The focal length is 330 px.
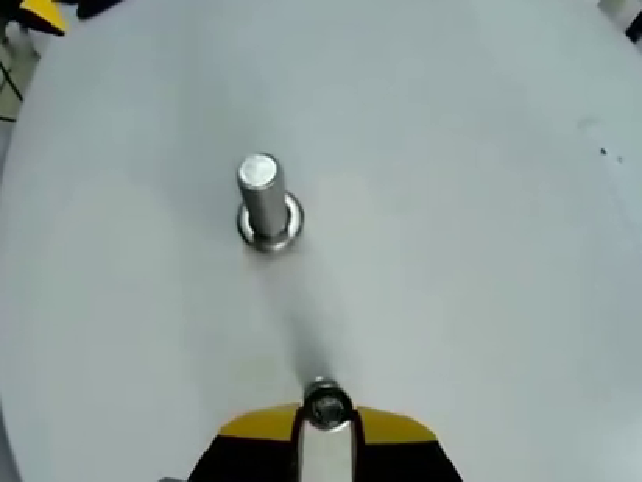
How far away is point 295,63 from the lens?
24.1 centimetres

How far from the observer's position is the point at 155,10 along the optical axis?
279mm

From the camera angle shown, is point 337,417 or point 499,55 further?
point 499,55

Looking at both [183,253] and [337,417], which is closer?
[337,417]

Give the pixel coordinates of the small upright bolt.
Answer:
(328, 401)

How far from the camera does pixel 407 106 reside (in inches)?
9.06

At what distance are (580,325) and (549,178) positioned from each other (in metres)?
0.117

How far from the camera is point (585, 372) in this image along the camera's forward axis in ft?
0.547

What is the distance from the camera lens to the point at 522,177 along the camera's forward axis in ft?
0.709

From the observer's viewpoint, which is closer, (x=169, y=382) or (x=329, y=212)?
(x=169, y=382)

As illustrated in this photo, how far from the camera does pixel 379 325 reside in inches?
6.83

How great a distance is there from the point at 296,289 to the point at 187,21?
296 millimetres

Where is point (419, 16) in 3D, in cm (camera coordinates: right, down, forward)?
(10.6, -24.2, 28.4)

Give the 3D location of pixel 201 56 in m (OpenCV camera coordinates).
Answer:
(-0.102, -0.162, 0.243)

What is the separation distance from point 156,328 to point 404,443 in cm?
14.7

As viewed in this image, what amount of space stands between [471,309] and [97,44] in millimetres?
436

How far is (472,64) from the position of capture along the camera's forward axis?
26.0 cm

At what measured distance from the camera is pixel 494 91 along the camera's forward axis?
0.815 ft

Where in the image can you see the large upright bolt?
[267, 202]
